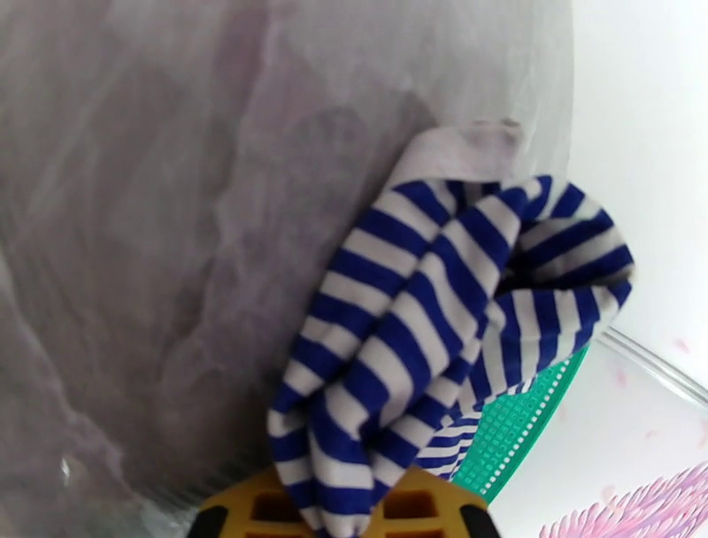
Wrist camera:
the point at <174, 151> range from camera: 4 centimetres.
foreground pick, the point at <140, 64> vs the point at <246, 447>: The point at <140, 64>.
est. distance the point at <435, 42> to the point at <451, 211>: 4 centimetres.
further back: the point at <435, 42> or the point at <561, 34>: The point at <561, 34>.
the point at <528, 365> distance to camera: 7 centimetres.
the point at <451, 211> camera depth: 7 centimetres.
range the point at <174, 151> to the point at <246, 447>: 7 centimetres.
